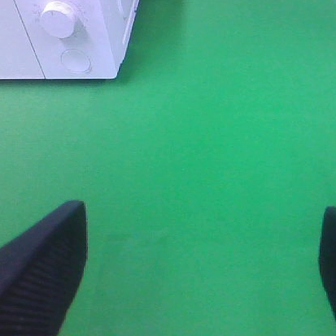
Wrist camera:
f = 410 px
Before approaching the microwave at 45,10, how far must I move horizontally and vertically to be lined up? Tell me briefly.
16.4 cm left and 3.2 cm up should do it.
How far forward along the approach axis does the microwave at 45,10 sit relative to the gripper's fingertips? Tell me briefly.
It's 35.2 cm.
